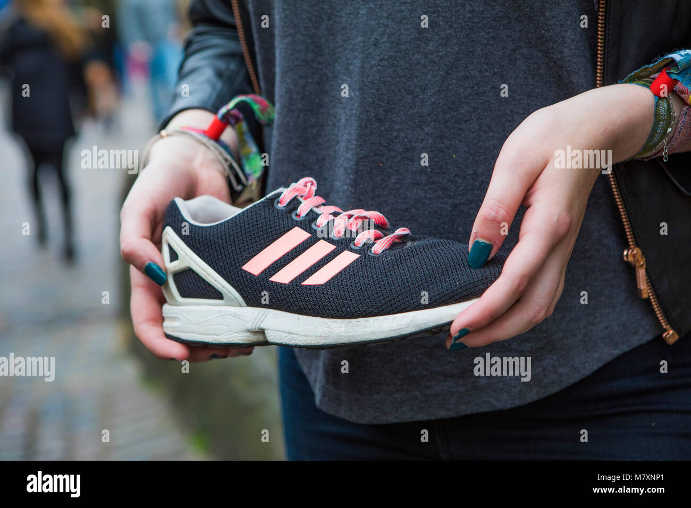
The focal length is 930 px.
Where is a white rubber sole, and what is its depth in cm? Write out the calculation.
Position in the image: (296, 326)
Edges: (163, 326), (475, 298)
Size in the image = sqrt((475 - 163)^2 + (326 - 298)^2) = 313 px
Real size ≈ 23.4 cm
Distance = focal length * real size / size in the image = 930 * 23.4 / 313 = 69.5 cm
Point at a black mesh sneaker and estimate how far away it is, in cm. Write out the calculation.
Position in the image: (306, 274)
Edges: (165, 263), (491, 282)
Size in the image = sqrt((491 - 165)^2 + (282 - 263)^2) = 327 px
Real size ≈ 24.7 cm
Distance = focal length * real size / size in the image = 930 * 24.7 / 327 = 70.2 cm
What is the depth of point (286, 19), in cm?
74.3
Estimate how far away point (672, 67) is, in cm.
64.9
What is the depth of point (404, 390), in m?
0.73
